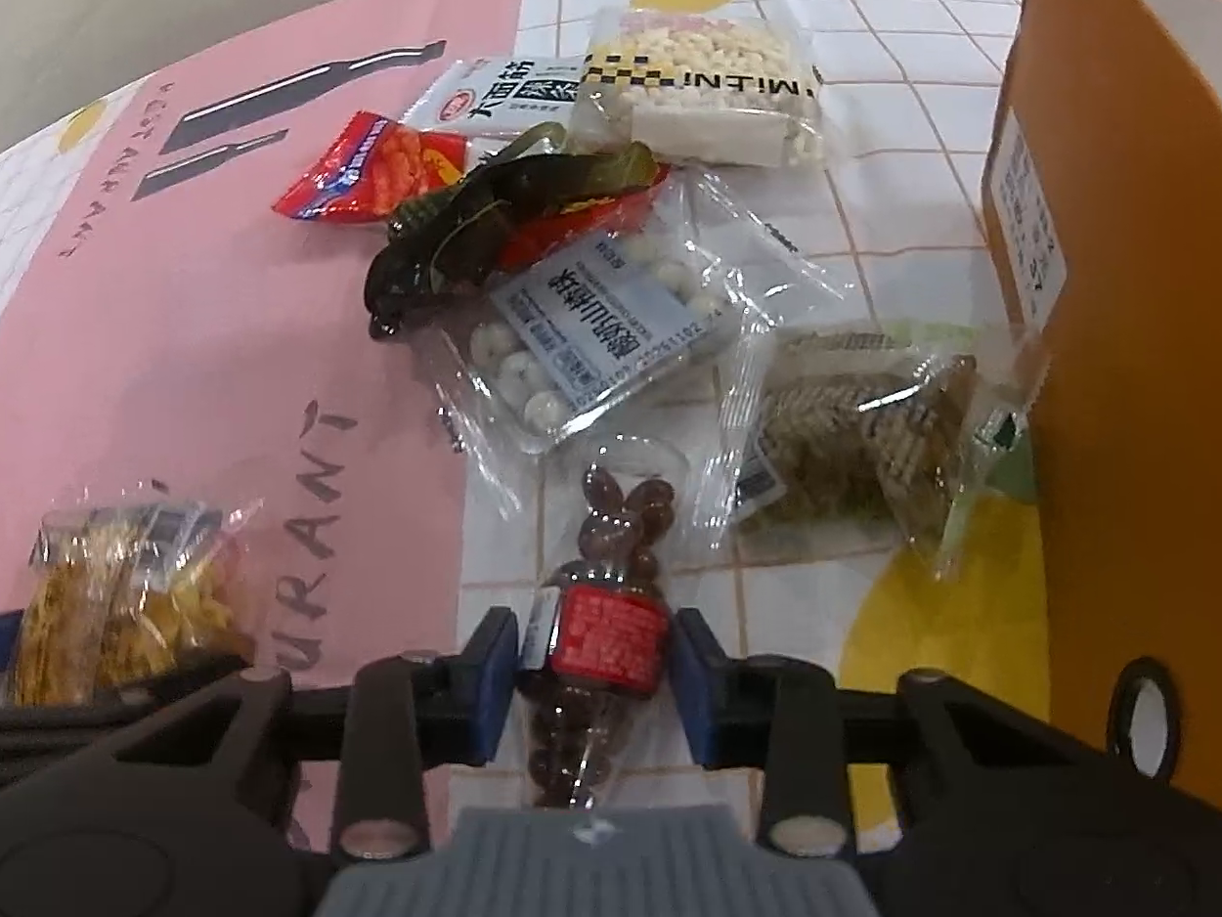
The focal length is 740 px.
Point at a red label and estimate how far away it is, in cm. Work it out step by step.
Location: (609, 634)
Edge pixels: (602, 679), (622, 594)
Apparent size = sqrt((622 - 602)^2 + (679 - 594)^2) = 87 px
Physical size ≈ 1.6 cm
Depth = focal length * physical size / apparent size = 740 * 1.6 / 87 = 13.6 cm
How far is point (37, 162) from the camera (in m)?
0.398
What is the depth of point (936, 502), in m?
0.145
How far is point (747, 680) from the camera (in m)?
0.097
